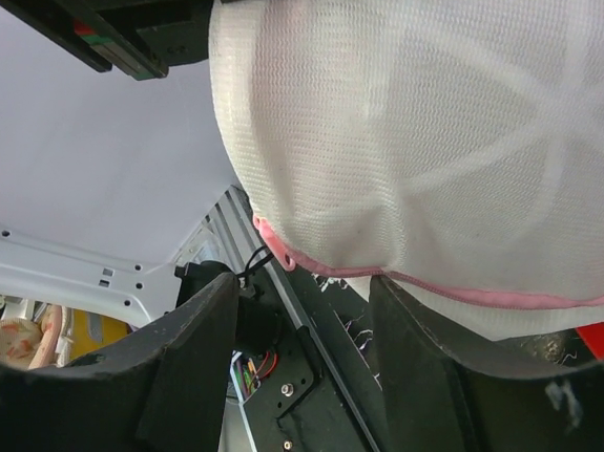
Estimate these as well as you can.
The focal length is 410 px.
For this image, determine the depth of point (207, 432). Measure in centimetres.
10.4 centimetres
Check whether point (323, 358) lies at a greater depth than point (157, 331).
yes
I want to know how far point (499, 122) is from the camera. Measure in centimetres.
8.9 centimetres
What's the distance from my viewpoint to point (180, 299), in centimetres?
39.2 centimetres
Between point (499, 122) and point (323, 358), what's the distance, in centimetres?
39.0 centimetres
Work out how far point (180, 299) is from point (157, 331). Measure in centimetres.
31.6 centimetres
